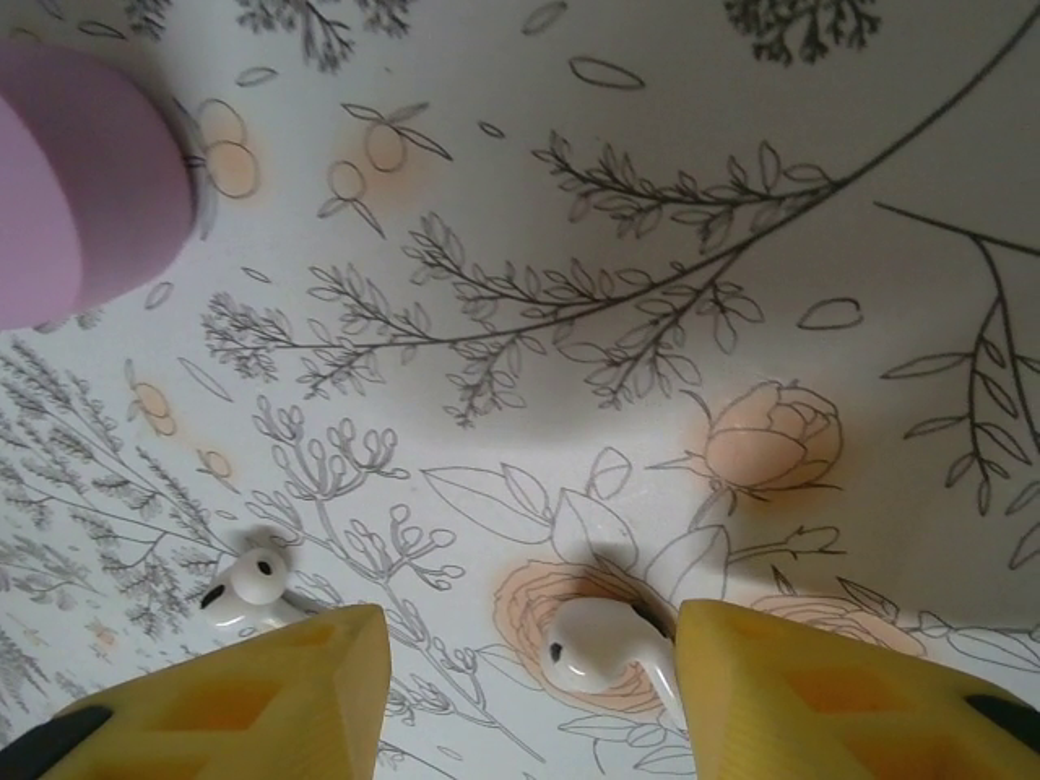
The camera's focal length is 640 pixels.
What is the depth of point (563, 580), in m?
0.115
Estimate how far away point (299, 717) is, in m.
0.062
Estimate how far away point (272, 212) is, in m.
0.103
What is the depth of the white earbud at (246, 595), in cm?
14.7
